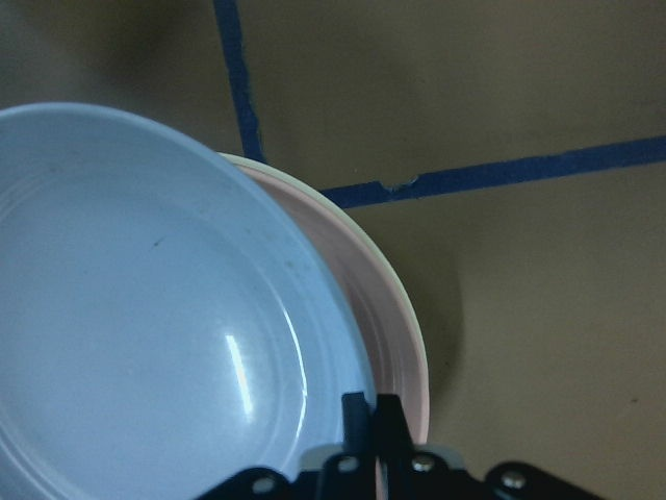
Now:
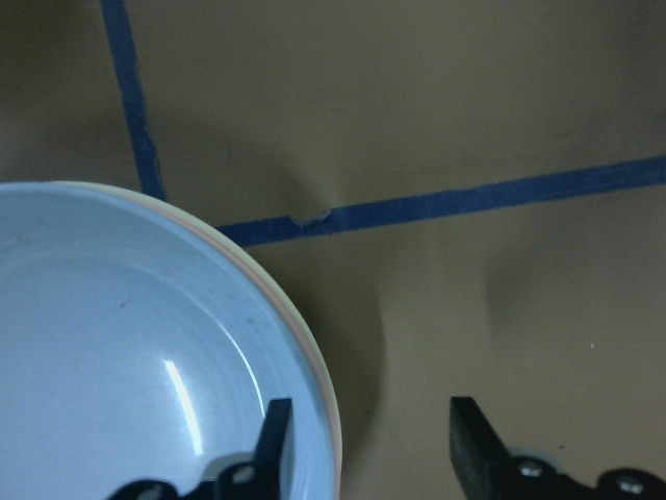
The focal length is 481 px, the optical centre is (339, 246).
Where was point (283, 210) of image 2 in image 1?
[374, 176]
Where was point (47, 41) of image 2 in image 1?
[162, 23]
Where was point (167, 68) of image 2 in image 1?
[269, 46]
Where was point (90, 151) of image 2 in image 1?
[199, 124]
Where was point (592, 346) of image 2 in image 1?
out of view
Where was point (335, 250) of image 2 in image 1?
[422, 213]
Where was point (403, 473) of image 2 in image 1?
[479, 419]
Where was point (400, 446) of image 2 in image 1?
[477, 394]
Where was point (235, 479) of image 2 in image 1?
on the gripper
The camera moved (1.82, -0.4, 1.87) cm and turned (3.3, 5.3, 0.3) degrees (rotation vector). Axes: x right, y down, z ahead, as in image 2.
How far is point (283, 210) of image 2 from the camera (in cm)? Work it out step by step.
In image 1: (374, 176)
Lens distortion: small
Without the rotation = (374, 176) rotated by (-3.3, -5.3, -0.3) degrees = (329, 204)
Shift in x = 329 - 283 = 46 px
Pixels from centre = 329 - 339 = -10 px
Depth = (focal length × move right - pixels from centre × move ahead) / shift = (481 × 1.82 - (-10) × 1.87) / 46 = (875.42 - (-18.7)) / 46 = 894.12 / 46 = 19.4 cm
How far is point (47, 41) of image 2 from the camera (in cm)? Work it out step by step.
In image 1: (162, 23)
Lens distortion: small
Without the rotation = (162, 23) rotated by (-3.3, -5.3, -0.3) degrees = (114, 49)
Shift in x = 114 - 47 = 67 px
Pixels from centre = 114 - 339 = -225 px
Depth = (focal length × move right - pixels from centre × move ahead) / shift = (481 × 1.82 - (-225) × 1.87) / 67 = (875.42 - (-420.75)) / 67 = 1296.17 / 67 = 19.3 cm
